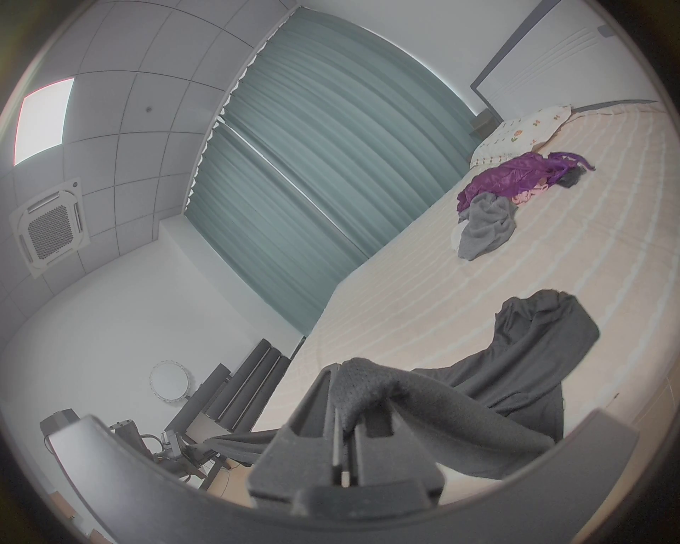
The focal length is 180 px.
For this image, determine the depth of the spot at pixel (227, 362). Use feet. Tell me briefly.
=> 6.6 feet.
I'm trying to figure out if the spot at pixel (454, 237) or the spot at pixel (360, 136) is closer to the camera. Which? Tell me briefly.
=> It's the spot at pixel (454, 237).
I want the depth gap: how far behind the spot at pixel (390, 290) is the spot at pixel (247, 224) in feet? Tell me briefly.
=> The spot at pixel (247, 224) is farther by 4.5 feet.
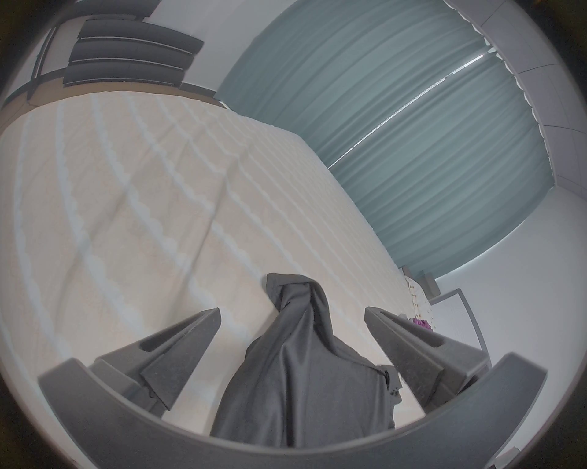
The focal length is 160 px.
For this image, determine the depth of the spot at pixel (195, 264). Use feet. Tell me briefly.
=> 0.5 feet.
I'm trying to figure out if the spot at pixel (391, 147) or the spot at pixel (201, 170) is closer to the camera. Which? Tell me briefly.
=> It's the spot at pixel (201, 170).
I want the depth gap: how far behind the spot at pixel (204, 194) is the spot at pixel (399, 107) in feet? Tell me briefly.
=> The spot at pixel (399, 107) is farther by 2.3 feet.
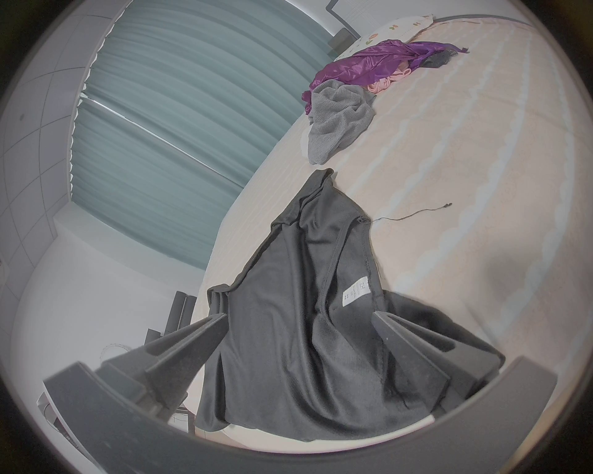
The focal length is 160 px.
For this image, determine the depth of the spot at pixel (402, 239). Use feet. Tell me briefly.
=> 0.5 feet.
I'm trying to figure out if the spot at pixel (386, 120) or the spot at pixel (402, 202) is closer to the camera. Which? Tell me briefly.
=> It's the spot at pixel (402, 202).
